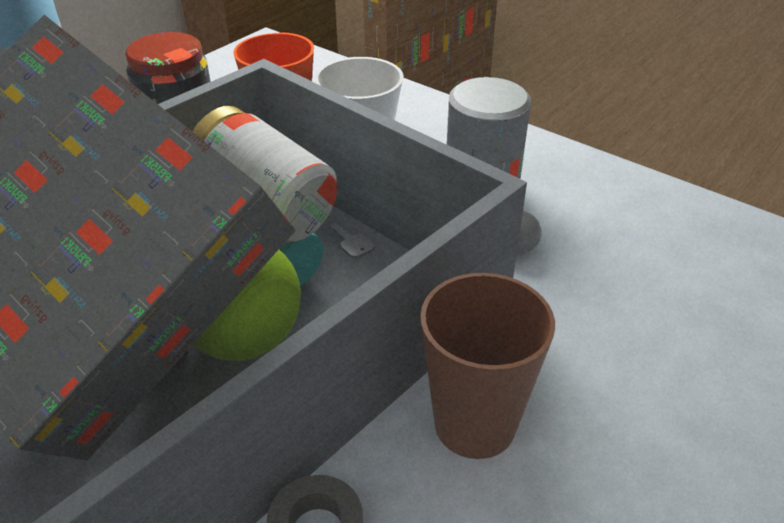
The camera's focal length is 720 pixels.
the jar @ (273,167) depth estimate: 20.8 inches.
deeper object, the cup @ (488,337) vs pixel (322,302): Pixel (322,302).
viewer distance to the box @ (107,243): 15.6 inches.
depth of pixel (613,69): 113.5 inches.
lens-to-pixel (278,58) distance: 31.3 inches.
estimated depth of pixel (227,403): 15.0 inches.
pixel (306,489) distance to camera: 18.0 inches.
